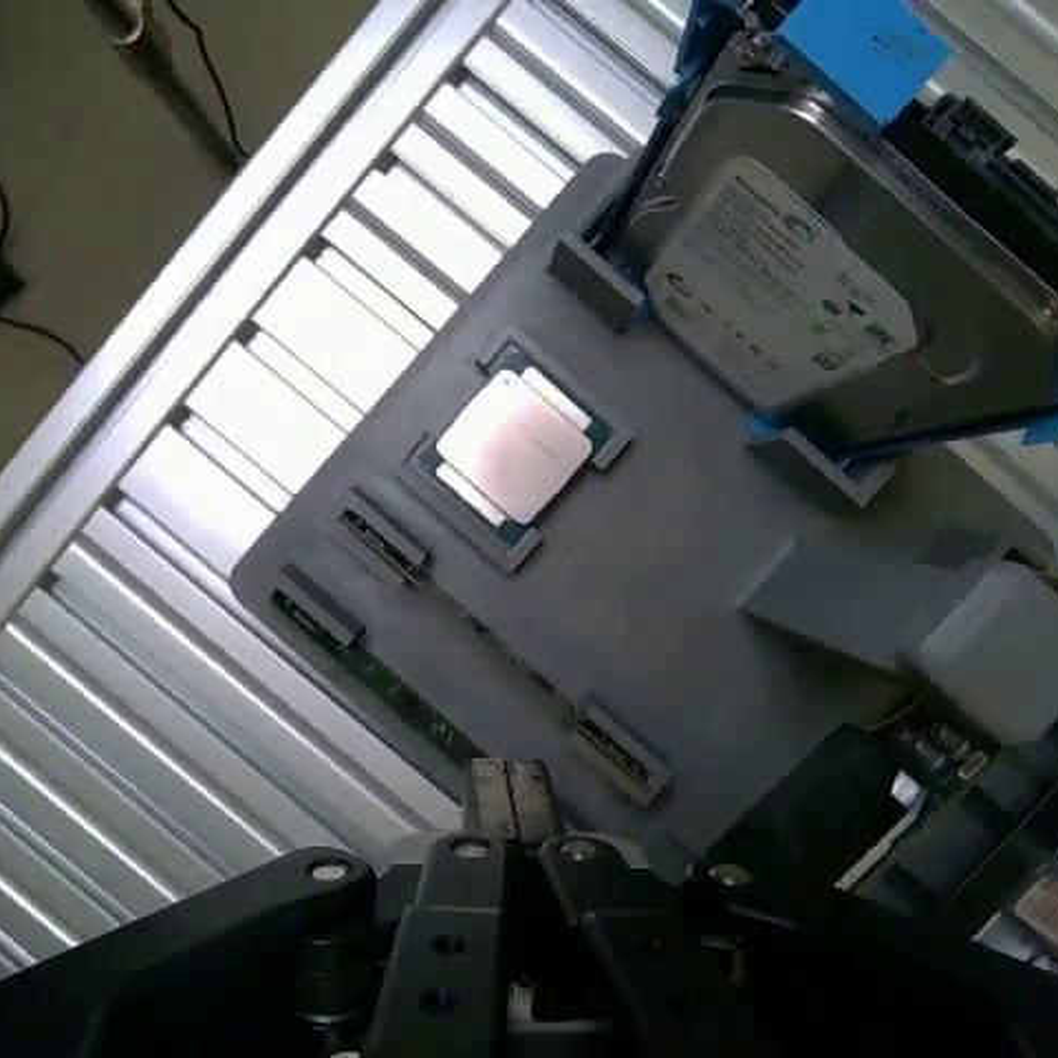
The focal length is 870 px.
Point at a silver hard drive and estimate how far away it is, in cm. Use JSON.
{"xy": [814, 267], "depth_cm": 19.8}
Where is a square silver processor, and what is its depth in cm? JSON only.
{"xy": [516, 446], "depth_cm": 29.4}
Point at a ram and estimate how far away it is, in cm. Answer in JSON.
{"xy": [417, 702], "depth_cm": 31.2}
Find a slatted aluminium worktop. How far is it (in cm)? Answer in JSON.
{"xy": [305, 351], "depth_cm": 31.7}
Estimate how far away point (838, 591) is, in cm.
24.3
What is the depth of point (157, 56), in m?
0.522
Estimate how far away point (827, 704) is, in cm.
30.6
